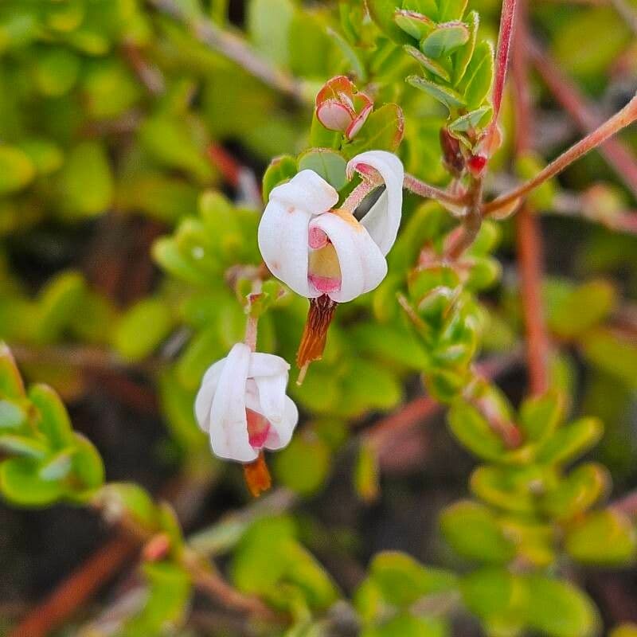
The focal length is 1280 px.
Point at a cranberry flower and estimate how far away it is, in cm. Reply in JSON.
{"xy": [330, 240], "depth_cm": 6.1}
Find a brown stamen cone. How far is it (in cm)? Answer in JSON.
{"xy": [314, 332], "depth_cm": 6.6}
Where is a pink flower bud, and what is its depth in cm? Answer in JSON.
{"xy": [342, 107], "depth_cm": 6.5}
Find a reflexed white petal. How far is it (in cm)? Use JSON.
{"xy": [293, 228], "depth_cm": 6.0}
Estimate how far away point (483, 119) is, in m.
0.067
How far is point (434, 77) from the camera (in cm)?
6.9
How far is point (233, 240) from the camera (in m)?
0.091
